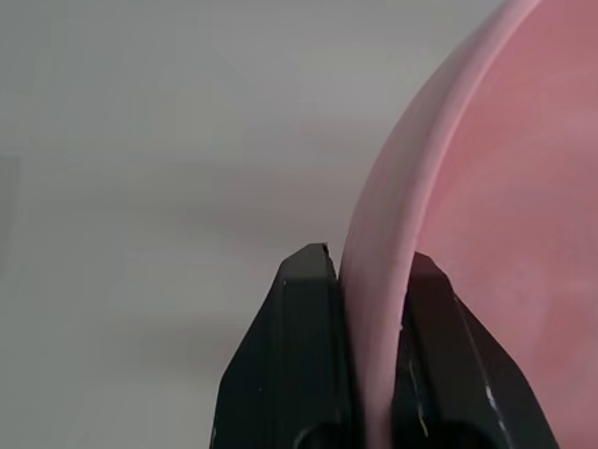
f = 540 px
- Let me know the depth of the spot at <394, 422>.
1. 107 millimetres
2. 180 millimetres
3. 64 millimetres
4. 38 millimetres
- 3. 64 millimetres
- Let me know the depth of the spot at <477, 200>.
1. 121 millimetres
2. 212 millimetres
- 1. 121 millimetres
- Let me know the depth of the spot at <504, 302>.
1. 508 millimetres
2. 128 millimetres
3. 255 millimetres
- 2. 128 millimetres
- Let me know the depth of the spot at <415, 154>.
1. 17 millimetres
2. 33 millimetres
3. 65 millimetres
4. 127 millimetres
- 3. 65 millimetres
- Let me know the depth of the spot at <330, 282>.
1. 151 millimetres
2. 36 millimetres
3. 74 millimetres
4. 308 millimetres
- 3. 74 millimetres
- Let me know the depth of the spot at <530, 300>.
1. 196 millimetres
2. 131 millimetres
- 2. 131 millimetres
